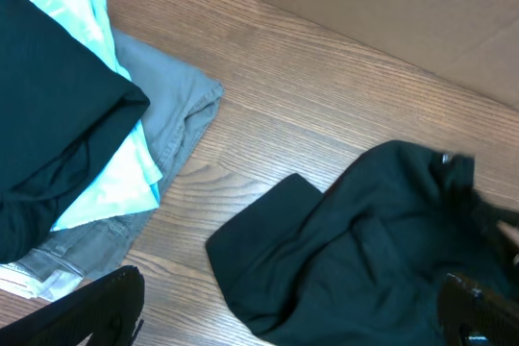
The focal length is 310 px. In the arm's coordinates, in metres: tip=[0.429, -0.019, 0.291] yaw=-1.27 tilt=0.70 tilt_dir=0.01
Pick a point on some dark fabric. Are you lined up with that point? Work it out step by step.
Dark fabric: at (64, 109)
Going straight down, the gripper lands at: (234, 251)
Gap right in the image ~ -0.148 m
Gap up in the image ~ 0.114 m
Image right, in the arm's axes = (cos(yaw), sin(yaw)) = (cos(-1.27), sin(-1.27)) = (0.296, -0.955)
Image up, in the arm's axes = (-sin(yaw), cos(yaw)) = (0.955, 0.296)
Move = gap right * image right + gap up * image up = -0.148 * (0.296, -0.955) + 0.114 * (0.955, 0.296) = (0.065, 0.175) m
Target = tip + move = (0.429, -0.019) + (0.065, 0.175) = (0.494, 0.156) m
Distance to move = sqrt(0.065**2 + 0.175**2) = 0.187 m
Lined up (within 0.02 m)? 0.187 >= 0.02, so no
